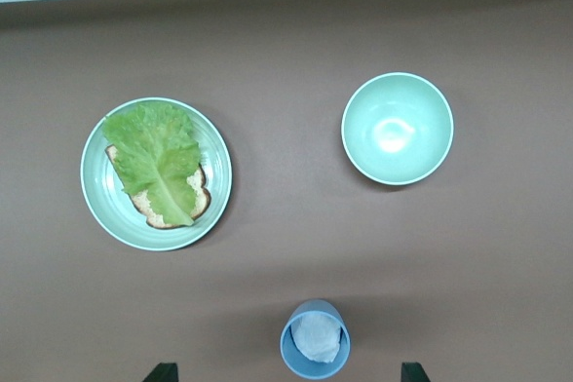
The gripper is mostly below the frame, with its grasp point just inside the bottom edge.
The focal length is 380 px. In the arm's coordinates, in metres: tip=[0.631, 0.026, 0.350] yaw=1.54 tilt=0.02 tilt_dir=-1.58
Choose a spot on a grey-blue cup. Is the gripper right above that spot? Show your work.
Grey-blue cup: at (316, 343)
Where the gripper would land: (312, 250)
Error right in the picture: about 0.003 m
Error up in the picture: about -0.108 m
Picture right, in the arm's axes = (cos(yaw), sin(yaw)) = (cos(1.54), sin(1.54)) = (0.031, 1.000)
Picture up, in the arm's axes = (-sin(yaw), cos(yaw)) = (-1.000, 0.031)
Move = error right * picture right + error up * picture up = 0.003 * (0.031, 1.000) + (-0.108) * (-1.000, 0.031) = (0.108, 0.000) m
Goal = tip + move = (0.631, 0.026) + (0.108, 0.000) = (0.739, 0.026) m
Distance to move = sqrt(0.108^2 + 0.000^2) = 0.108 m
Lined up (within 0.02 m)? 0.108 >= 0.02, so no
